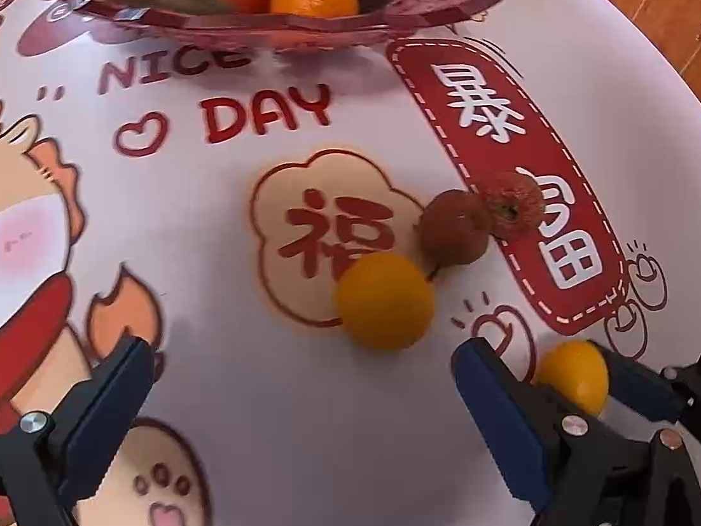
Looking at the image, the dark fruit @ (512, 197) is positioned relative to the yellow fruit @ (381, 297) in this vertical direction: up.
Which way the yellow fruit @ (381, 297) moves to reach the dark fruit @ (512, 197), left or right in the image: right.
